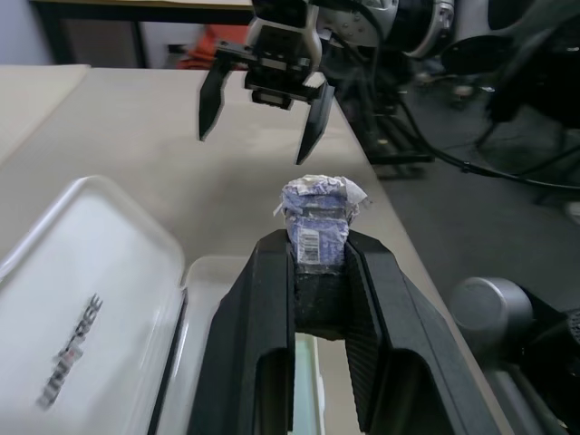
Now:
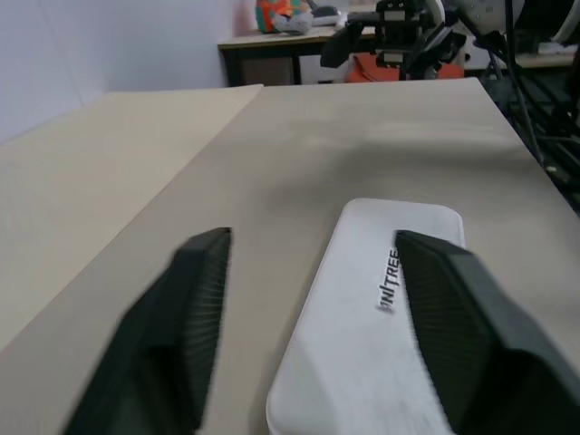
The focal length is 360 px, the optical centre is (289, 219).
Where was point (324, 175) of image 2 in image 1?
[164, 201]
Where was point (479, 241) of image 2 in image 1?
hidden
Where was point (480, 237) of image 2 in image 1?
hidden
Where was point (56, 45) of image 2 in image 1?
out of view
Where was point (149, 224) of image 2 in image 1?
out of view
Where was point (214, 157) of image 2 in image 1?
[19, 177]
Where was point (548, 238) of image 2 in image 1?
hidden
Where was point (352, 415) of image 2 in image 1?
out of view
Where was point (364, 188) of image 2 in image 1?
[210, 217]
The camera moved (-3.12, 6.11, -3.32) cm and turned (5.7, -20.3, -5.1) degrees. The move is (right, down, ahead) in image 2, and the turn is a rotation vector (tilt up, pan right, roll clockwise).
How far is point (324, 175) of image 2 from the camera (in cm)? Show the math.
Match in image 1: (164, 201)
Lens distortion: small
Corrected for the turn = (164, 201) rotated by (-5.7, 20.3, 5.1) degrees = (297, 232)
Parallax in y = 232 - 175 = 57 px
Pixels from centre = 232 - 219 = 13 px
Depth = (focal length * move down - pixels from centre * move ahead) / parallax = (360 * 6.11 - 13 * (-3.32)) / 57 = (2199.6 - (-43.16)) / 57 = 2242.76 / 57 = 39.3 cm
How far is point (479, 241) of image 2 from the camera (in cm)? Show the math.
Match in image 1: hidden, so can't triangulate
Depth by eye: about 26.9 cm
